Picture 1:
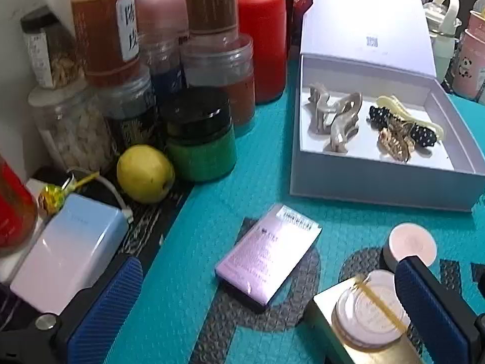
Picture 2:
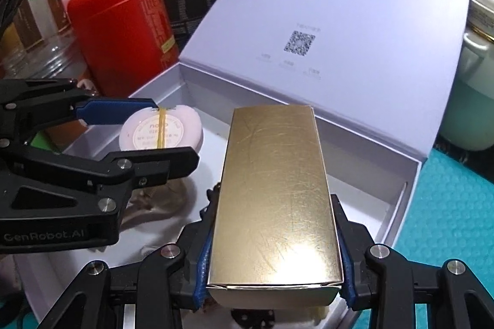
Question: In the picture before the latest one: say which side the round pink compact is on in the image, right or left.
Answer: right

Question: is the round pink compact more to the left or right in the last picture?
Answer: left

